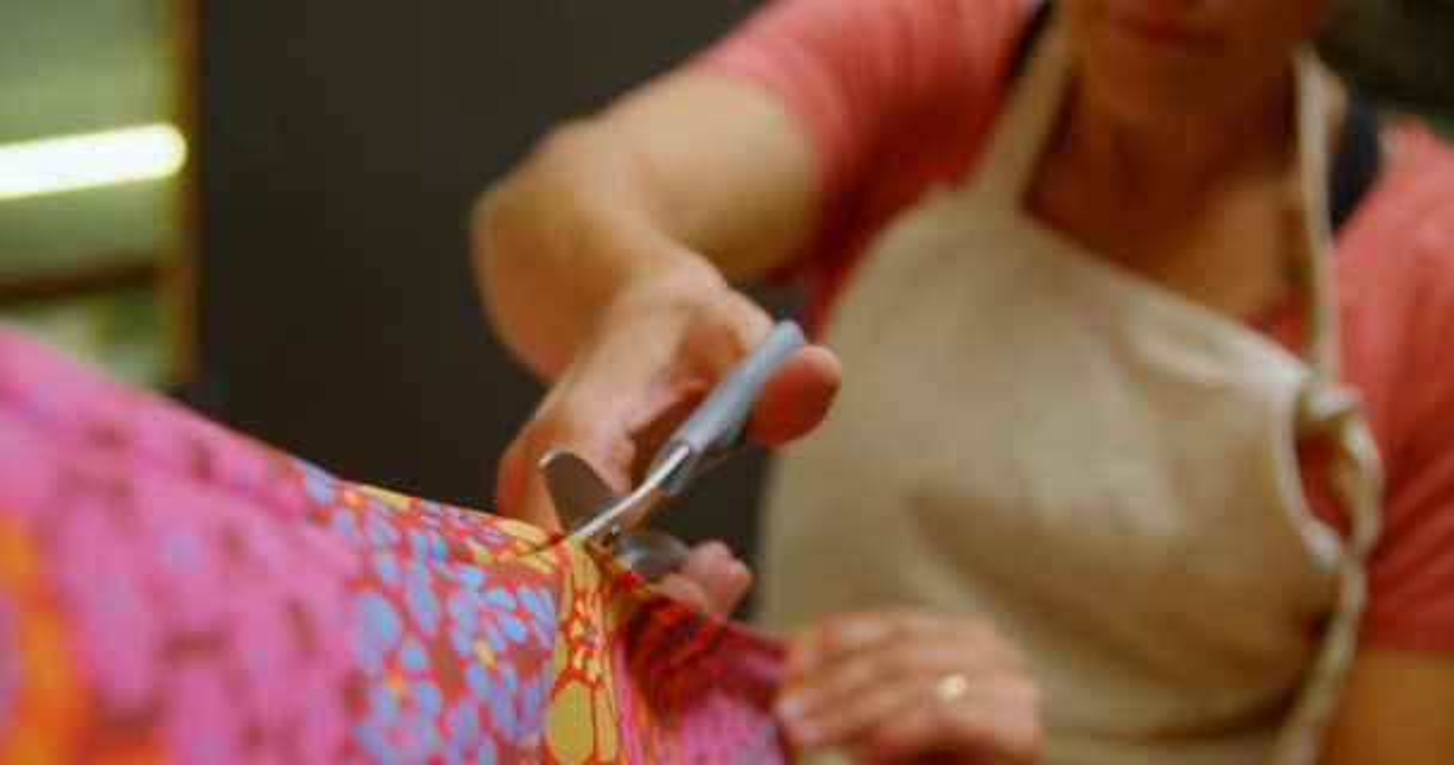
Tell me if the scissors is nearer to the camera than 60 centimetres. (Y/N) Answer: N
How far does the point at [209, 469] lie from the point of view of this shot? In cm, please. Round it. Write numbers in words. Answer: sixty-five centimetres
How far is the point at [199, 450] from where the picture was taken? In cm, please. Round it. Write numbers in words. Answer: sixty-five centimetres
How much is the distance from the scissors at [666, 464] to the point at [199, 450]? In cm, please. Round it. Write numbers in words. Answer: twenty-four centimetres
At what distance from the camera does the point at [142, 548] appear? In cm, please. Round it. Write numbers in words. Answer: sixty-three centimetres
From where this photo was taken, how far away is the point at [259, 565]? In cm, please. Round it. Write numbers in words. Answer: sixty-five centimetres
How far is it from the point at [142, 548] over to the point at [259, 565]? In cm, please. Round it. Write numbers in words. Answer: four centimetres
